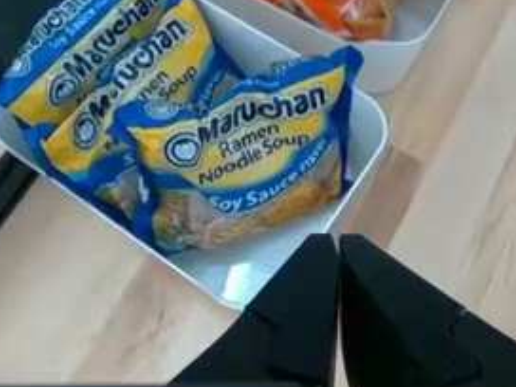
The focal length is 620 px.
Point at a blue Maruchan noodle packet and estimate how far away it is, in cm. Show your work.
Location: (241, 160)
Endpoints: (143, 183), (347, 130)
Apparent size = √((347 - 143)² + (183 - 130)²) = 211 px
Real size ≈ 11.9 cm
Depth = focal length × real size / apparent size = 620 × 11.9 / 211 = 35.0 cm
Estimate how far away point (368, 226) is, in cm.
40.6
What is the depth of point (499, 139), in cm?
42.9
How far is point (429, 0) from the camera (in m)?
0.46
